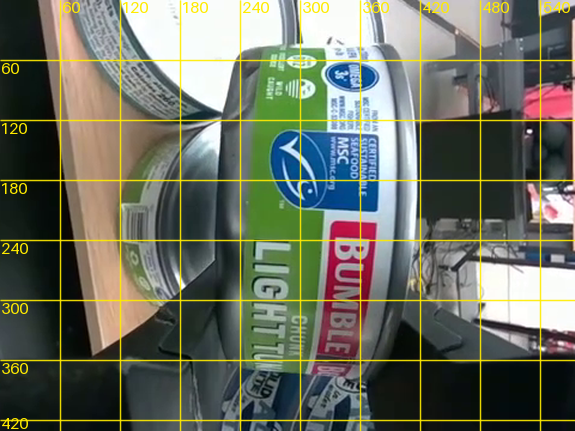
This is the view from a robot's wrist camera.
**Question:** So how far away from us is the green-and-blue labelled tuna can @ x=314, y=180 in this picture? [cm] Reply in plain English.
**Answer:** The green-and-blue labelled tuna can @ x=314, y=180 has a depth from the camera of 6.6 cm.

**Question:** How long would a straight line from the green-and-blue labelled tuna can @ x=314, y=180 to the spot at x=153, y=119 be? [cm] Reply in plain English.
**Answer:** The green-and-blue labelled tuna can @ x=314, y=180 and the spot at x=153, y=119 sit about 10.8 cm from each other.

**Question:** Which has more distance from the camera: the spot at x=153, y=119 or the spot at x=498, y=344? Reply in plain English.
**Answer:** Out of the spot at x=498, y=344 and the spot at x=153, y=119, the one further from the camera is the spot at x=153, y=119.

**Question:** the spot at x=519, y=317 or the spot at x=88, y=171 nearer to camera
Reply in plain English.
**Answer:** The nearer to the camera, of the spot at x=519, y=317 and the spot at x=88, y=171, is the spot at x=88, y=171.

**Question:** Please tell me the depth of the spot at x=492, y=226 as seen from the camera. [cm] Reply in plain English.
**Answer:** The scene depth at the spot at x=492, y=226 is 247.4 cm.

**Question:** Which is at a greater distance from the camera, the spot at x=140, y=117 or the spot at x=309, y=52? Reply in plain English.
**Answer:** As for the spot at x=140, y=117 and the spot at x=309, y=52, the farther away is the spot at x=140, y=117.

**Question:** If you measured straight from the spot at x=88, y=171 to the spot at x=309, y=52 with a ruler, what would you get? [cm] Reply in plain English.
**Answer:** The real-world distance between the spot at x=88, y=171 and the spot at x=309, y=52 is approximately 9.6 cm.

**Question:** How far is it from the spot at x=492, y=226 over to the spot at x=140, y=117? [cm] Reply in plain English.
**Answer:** Straight-line distance, the spot at x=492, y=226 to the spot at x=140, y=117: 267.0 cm.

